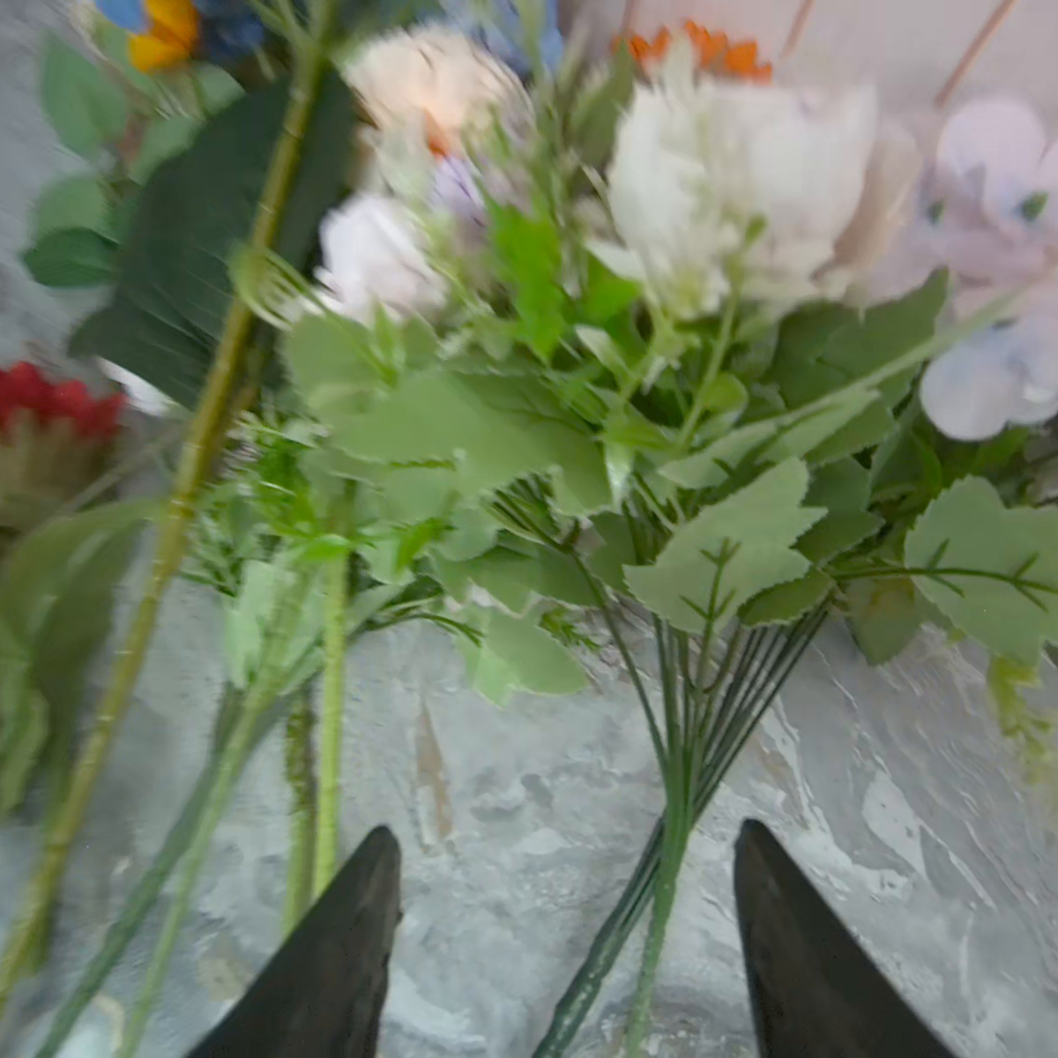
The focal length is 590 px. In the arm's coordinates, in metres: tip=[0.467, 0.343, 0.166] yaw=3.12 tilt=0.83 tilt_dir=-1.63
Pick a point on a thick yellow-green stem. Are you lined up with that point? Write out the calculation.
Thick yellow-green stem: pixel (212, 420)
Going straight down, the gripper lands at: (539, 796)
Error right in the picture: about -0.116 m
Error up in the picture: about 0.118 m
Picture right, in the arm's axes = (cos(yaw), sin(yaw)) = (cos(3.12), sin(3.12)) = (-1.000, 0.022)
Picture up, in the arm's axes = (-sin(yaw), cos(yaw)) = (-0.022, -1.000)
Move = error right * picture right + error up * picture up = -0.116 * (-1.000, 0.022) + 0.118 * (-0.022, -1.000) = (0.113, -0.121) m
New position = tip + move = (0.467, 0.343) + (0.113, -0.121) = (0.580, 0.222) m
Length of the move = sqrt(0.113^2 + (-0.121)^2) = 0.166 m
Lined up (within 0.02 m)? 0.166 >= 0.02, so no
